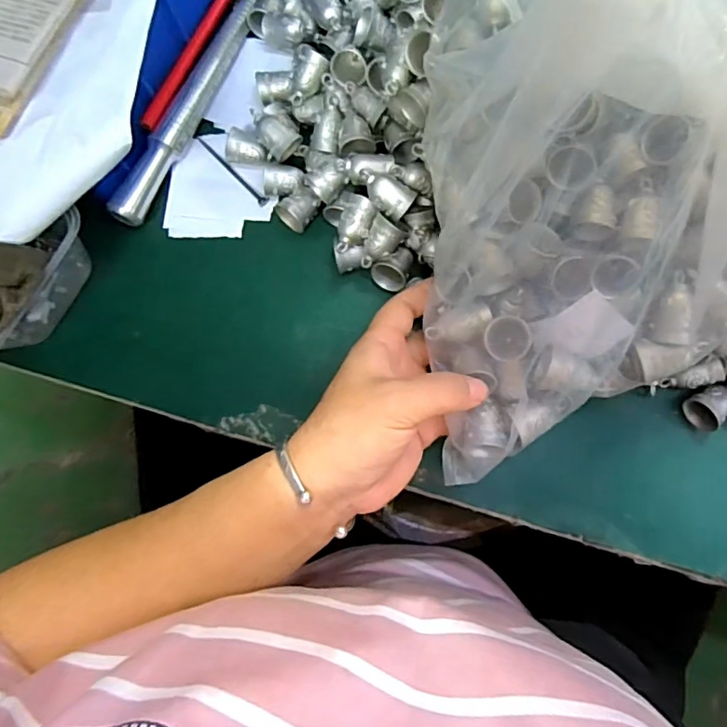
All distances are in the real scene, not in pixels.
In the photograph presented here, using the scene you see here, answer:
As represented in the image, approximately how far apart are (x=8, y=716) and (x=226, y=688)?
6.8cm

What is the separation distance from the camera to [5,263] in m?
0.31

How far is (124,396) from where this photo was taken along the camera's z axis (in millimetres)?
368

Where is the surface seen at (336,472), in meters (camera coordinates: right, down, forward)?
(-0.011, 0.049, 0.252)

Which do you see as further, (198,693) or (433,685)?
(433,685)

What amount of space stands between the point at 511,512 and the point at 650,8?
282mm

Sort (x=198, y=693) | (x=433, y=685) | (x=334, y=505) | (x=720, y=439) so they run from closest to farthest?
(x=198, y=693) → (x=433, y=685) → (x=334, y=505) → (x=720, y=439)

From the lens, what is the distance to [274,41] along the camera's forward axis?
38.6 cm

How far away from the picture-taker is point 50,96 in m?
0.30

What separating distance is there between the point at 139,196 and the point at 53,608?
24.9 centimetres

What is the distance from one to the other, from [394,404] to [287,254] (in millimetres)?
179

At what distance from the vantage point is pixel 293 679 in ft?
0.71

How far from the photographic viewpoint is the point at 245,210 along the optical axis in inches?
15.05

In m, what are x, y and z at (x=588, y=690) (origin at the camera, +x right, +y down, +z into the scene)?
(0.089, 0.127, 0.210)

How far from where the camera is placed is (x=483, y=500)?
1.133ft

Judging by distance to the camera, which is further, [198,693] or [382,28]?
[382,28]

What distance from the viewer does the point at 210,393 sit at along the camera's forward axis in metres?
0.37

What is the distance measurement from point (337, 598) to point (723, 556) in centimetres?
24.9

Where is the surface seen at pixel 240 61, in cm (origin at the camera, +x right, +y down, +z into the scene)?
(-9.1, -23.0, 39.8)

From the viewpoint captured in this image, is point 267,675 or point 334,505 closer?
point 267,675

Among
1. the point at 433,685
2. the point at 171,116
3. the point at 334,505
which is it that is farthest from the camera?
the point at 171,116

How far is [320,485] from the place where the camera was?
25.4 centimetres

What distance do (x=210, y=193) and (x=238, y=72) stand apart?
9.9 centimetres
